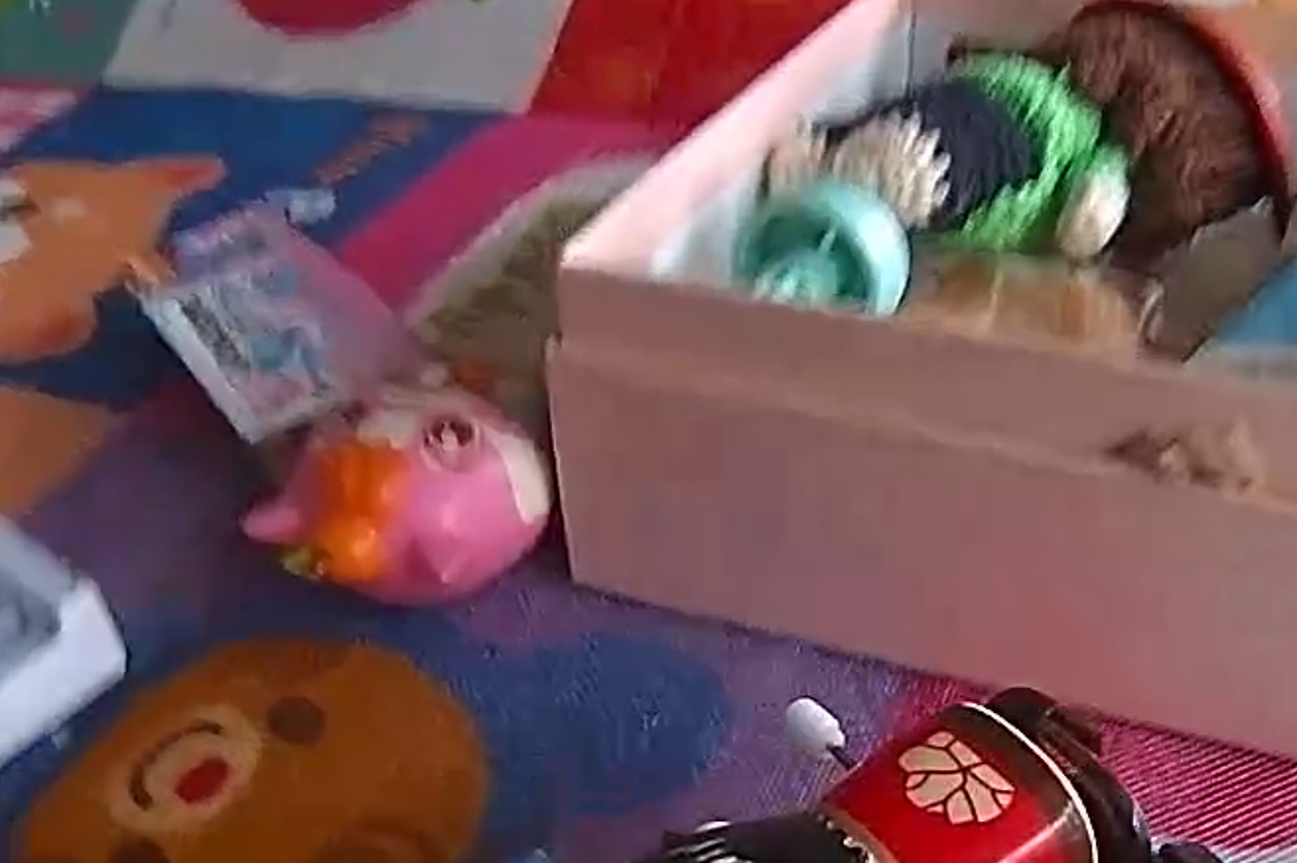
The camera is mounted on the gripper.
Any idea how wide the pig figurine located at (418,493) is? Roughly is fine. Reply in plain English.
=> Looks like 43 mm.
